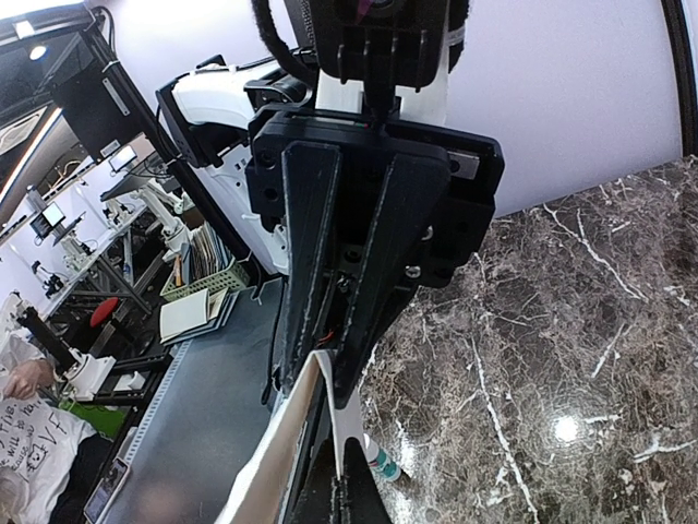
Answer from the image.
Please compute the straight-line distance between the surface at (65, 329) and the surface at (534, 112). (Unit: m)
Just about 3.726 m.
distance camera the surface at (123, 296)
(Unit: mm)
3183 mm, roughly.
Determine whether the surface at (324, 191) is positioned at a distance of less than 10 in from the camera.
yes
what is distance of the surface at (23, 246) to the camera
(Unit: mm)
Estimated at 2673 mm.
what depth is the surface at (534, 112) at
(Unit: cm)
It's roughly 54.6 cm from the lens.
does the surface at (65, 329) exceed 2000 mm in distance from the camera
yes
